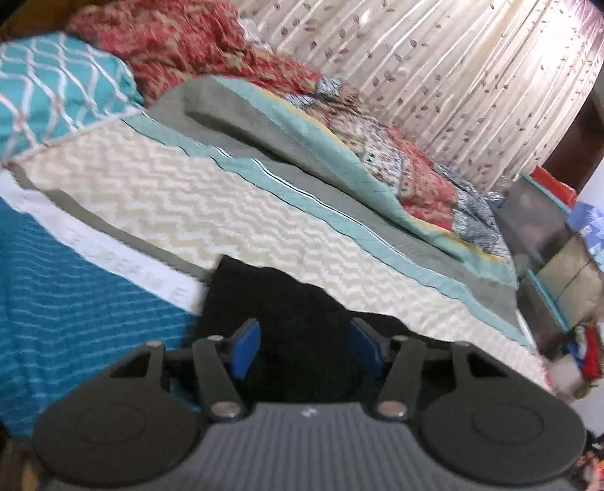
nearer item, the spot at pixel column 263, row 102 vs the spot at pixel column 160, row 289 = the spot at pixel column 160, row 289
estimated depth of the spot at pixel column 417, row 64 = 103.1 centimeters
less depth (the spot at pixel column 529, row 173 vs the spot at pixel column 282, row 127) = the spot at pixel column 282, row 127
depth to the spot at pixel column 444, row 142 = 127.9 centimeters
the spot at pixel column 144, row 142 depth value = 41.4 centimeters
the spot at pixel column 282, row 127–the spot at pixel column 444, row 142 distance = 105.4 centimeters
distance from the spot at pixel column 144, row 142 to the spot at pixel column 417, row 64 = 125.1 centimeters
